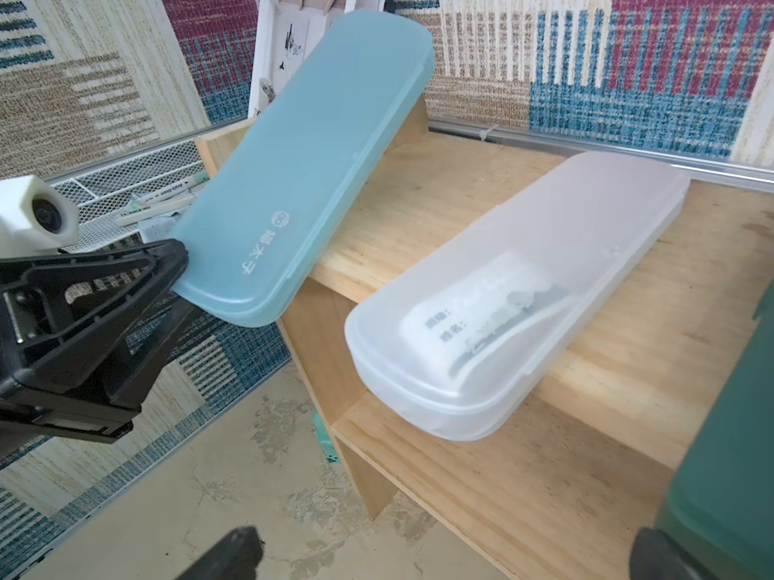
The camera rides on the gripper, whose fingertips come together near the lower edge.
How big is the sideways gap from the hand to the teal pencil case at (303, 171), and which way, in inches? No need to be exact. Roughly 3 in left for the teal pencil case at (303, 171).
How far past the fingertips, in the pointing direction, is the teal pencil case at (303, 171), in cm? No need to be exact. I'd say 18 cm.
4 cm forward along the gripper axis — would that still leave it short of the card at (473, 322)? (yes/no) Yes.
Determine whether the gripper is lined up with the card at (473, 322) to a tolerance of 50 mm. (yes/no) Yes.
